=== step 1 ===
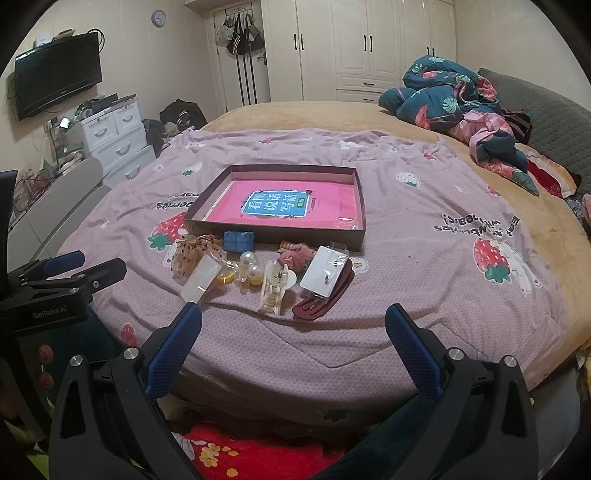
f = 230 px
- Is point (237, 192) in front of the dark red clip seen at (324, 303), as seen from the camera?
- Nope.
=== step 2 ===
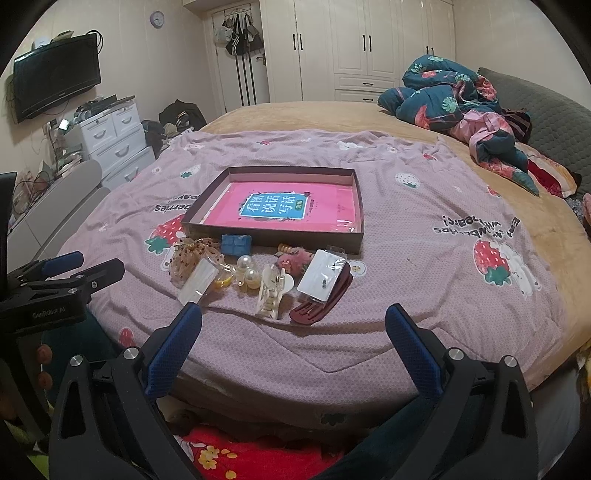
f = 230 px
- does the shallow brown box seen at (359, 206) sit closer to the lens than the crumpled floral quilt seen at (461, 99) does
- Yep.
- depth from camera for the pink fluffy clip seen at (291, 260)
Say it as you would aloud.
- Two hundred eighty-nine millimetres.
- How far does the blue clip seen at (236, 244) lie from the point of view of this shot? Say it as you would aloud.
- Three hundred twenty-seven millimetres.
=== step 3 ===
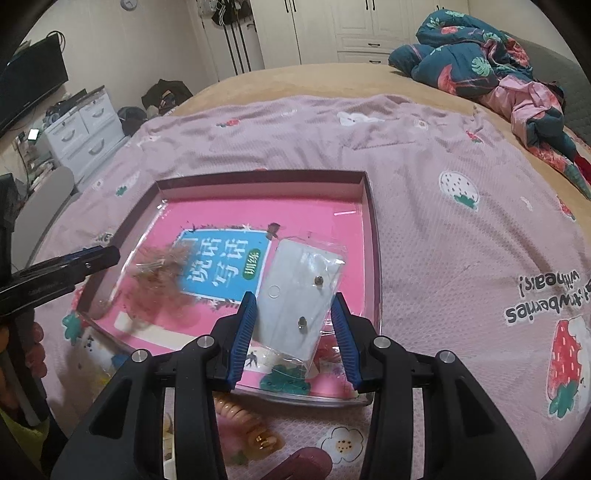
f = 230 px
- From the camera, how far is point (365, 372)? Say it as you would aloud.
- Sixty-four millimetres.
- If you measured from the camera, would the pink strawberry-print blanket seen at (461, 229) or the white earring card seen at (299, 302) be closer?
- The white earring card.
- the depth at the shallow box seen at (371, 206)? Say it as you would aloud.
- Two hundred five millimetres.
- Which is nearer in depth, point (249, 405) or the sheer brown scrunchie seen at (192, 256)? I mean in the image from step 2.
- Point (249, 405).
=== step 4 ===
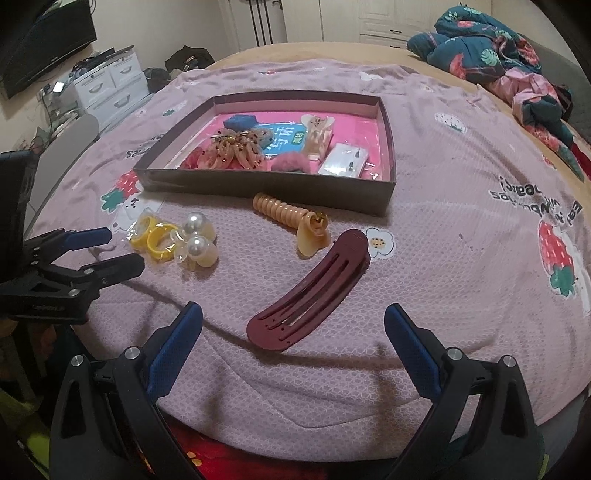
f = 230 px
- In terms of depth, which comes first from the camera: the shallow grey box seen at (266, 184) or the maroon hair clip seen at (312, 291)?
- The maroon hair clip.
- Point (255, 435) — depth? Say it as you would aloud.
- One hundred twelve millimetres.
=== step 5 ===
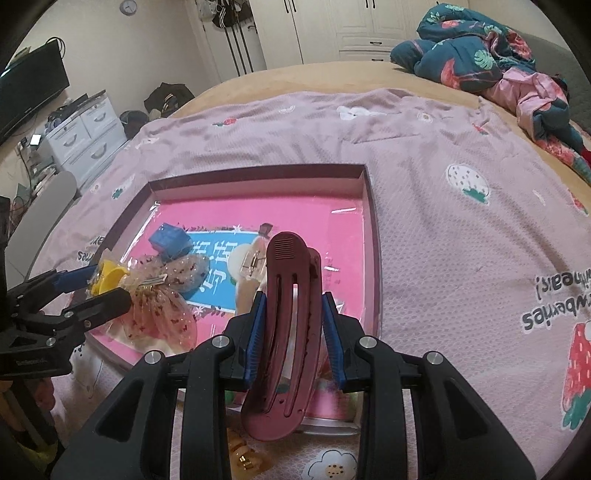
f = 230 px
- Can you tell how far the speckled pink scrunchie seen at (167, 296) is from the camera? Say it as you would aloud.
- One hundred sixty-five millimetres.
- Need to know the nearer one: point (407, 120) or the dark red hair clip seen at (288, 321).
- The dark red hair clip seen at (288, 321).
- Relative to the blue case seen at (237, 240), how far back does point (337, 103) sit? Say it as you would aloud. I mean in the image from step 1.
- One thousand one hundred forty millimetres.
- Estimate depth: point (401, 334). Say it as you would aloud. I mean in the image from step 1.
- Ninety-four millimetres.
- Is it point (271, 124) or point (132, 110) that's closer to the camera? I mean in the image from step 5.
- Point (271, 124).
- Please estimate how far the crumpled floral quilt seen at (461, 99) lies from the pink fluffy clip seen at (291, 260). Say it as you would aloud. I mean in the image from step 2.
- One thousand two hundred seventy-nine millimetres.
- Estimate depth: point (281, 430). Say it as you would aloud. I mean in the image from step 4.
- One hundred thirteen millimetres.
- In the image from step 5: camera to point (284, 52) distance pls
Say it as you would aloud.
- One thousand seven hundred sixty-three millimetres.
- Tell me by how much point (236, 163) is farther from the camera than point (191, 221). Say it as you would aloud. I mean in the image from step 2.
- Two hundred millimetres.
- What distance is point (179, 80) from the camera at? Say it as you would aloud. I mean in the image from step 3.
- One thousand nine hundred twenty-eight millimetres.
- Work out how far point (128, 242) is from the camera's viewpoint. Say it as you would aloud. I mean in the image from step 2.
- Three hundred seventy-eight millimetres.
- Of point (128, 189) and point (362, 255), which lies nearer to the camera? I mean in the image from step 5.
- Point (362, 255).
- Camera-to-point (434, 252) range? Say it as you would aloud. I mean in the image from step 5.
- One hundred sixty-six millimetres.
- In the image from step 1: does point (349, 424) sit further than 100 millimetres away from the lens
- Yep.
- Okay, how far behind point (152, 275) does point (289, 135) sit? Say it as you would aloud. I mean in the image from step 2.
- Four hundred twenty-five millimetres.
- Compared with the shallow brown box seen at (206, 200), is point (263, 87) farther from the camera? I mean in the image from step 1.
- Yep.
